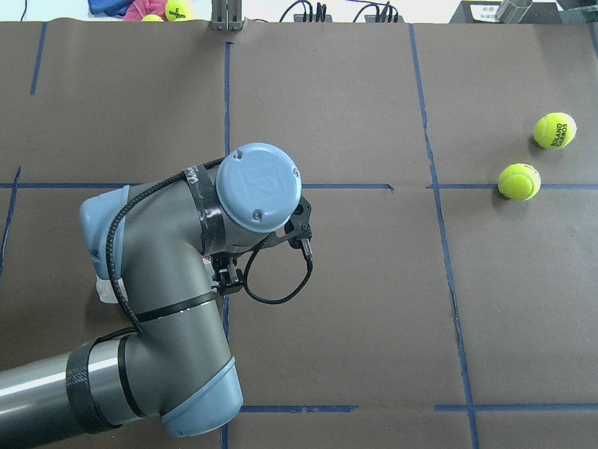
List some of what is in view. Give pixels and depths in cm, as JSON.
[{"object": "blue cloth", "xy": [116, 8], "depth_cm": 117.0}, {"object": "aluminium frame post", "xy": [225, 15], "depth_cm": 99.0}, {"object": "pink cloth", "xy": [139, 9], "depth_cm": 116.1}, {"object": "spare tennis ball", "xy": [175, 10], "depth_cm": 112.4}]
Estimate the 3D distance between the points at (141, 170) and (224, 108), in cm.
21.4
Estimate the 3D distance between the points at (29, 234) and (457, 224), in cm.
78.5
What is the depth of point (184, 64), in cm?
99.8
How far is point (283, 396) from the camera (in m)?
0.764
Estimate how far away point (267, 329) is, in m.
0.799
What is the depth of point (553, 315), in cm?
81.5
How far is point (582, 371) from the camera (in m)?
0.787
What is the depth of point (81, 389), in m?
0.399
